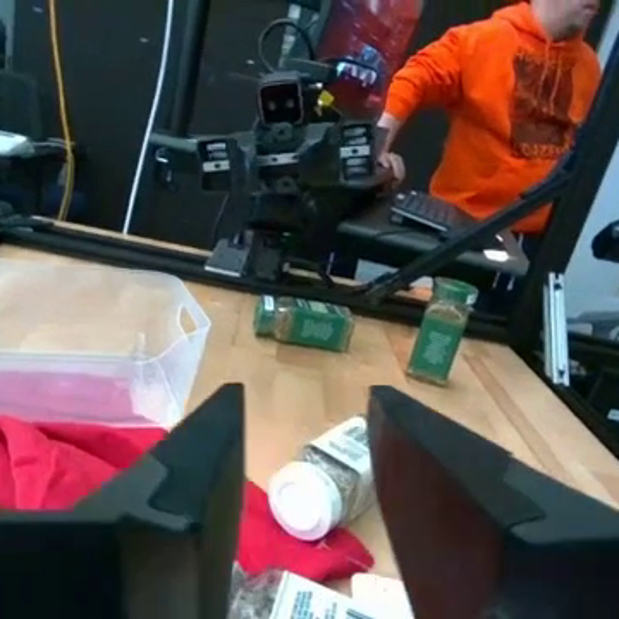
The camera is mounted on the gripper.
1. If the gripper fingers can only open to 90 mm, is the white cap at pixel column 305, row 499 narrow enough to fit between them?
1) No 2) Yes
2)
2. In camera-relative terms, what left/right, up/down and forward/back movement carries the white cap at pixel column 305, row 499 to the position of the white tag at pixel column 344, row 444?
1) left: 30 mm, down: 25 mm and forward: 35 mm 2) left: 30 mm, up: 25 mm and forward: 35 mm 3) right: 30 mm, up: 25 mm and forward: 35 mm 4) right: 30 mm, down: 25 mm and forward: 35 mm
3)
